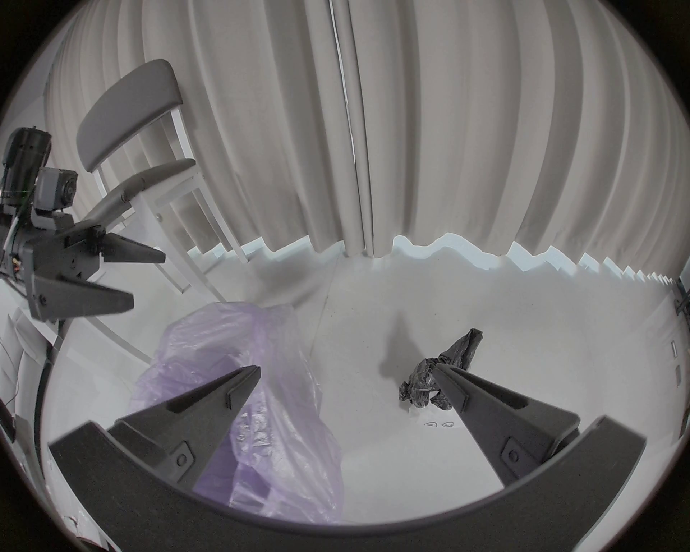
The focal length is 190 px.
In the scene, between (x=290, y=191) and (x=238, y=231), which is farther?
(x=238, y=231)

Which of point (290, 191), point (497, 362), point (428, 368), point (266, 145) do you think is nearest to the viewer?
point (428, 368)

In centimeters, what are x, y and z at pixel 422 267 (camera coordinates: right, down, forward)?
(24.7, -2.7, 56.1)

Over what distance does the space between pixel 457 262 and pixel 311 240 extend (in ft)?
1.628

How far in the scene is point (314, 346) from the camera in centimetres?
43.1

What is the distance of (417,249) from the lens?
620 millimetres

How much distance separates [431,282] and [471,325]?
16.5 centimetres

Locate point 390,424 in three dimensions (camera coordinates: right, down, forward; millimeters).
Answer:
(89, 282, 292)

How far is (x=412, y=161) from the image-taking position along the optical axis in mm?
420

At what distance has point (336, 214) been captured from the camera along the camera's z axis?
600mm

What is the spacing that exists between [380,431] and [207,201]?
30.28 inches

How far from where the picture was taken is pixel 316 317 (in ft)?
1.609

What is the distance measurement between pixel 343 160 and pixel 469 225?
1.439ft

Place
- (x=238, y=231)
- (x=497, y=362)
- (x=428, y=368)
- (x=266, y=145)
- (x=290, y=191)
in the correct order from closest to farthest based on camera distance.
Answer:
(x=428, y=368) → (x=497, y=362) → (x=266, y=145) → (x=290, y=191) → (x=238, y=231)

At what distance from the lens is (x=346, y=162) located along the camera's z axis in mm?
399

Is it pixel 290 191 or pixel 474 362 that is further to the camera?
pixel 290 191

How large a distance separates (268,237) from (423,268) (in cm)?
54.5

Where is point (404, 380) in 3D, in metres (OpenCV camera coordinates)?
(0.125, 0.217, 0.348)

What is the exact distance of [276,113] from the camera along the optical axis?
34.3 centimetres

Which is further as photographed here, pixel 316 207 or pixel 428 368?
pixel 316 207

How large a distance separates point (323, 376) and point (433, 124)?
24.41 inches

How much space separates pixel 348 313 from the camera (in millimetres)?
485

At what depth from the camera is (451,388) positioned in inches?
2.87
